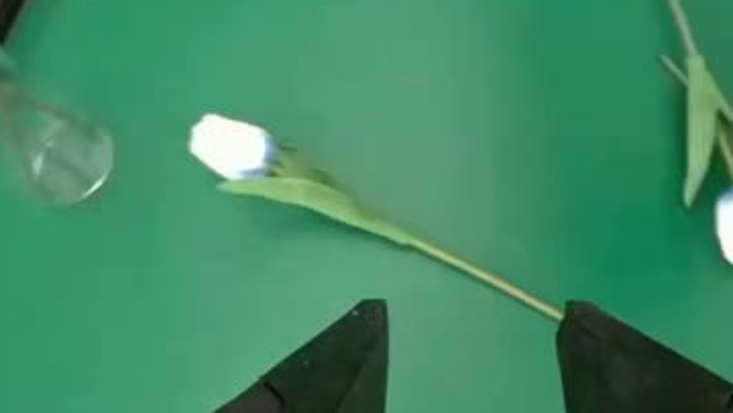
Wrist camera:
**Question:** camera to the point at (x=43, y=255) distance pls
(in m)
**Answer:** 0.40 m.

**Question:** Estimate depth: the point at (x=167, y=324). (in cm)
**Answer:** 38 cm.

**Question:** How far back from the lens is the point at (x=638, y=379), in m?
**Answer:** 0.07 m.

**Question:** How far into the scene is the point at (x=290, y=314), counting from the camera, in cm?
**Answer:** 38 cm.

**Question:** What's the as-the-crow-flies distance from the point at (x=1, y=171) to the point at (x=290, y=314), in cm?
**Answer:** 21 cm.

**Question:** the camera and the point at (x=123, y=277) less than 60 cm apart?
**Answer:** Yes.

